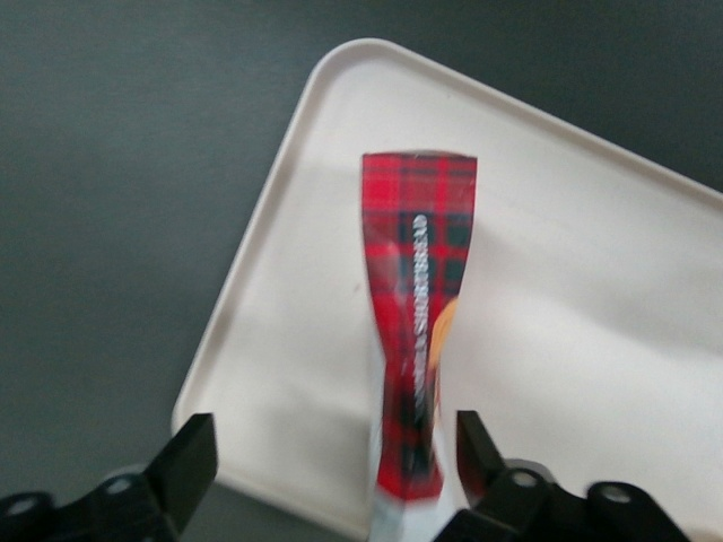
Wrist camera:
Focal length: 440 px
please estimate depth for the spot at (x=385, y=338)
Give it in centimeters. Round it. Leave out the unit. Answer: 15
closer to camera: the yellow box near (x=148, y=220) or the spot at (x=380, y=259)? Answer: No yellow box in this image
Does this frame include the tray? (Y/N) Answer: Y
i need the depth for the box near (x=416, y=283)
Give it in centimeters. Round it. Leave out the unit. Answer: 15
